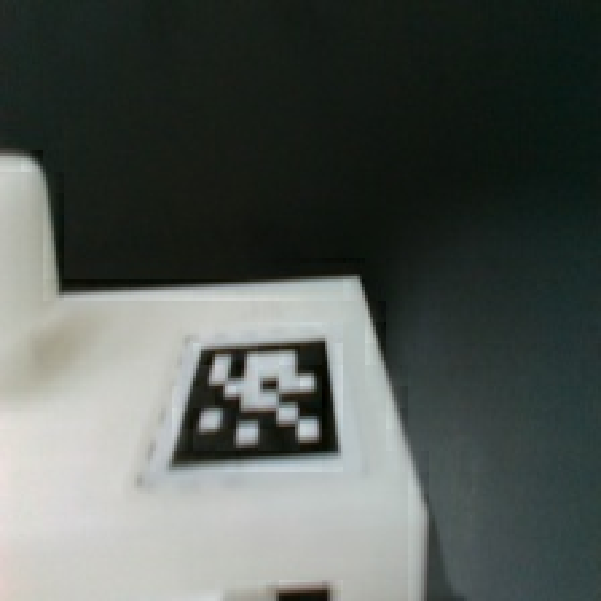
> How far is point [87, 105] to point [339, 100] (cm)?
5.4 cm.
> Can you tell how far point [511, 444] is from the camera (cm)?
10.4 cm.
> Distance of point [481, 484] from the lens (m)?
0.106 m.
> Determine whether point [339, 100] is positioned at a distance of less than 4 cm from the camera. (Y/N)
N.
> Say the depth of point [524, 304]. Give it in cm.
9.9 cm.
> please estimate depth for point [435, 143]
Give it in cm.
9.3 cm.
